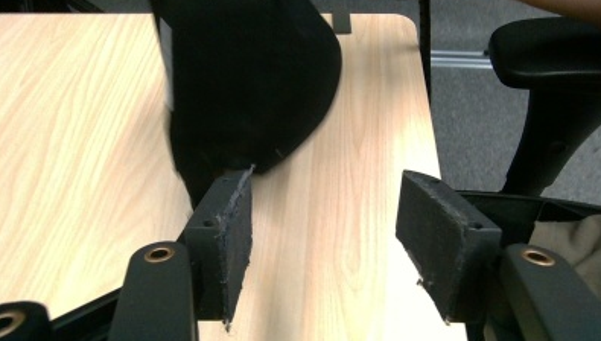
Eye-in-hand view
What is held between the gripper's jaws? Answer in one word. Nothing
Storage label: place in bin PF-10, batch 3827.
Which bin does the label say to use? The label says to use bin PF-10.
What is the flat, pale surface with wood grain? It is a tabletop.
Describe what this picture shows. A black two-jawed gripper is open over a light wood-grain tabletop, with a blurry dark object near its left jaw and grey carpet in the background.
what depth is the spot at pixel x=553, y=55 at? Around 12.4 in.
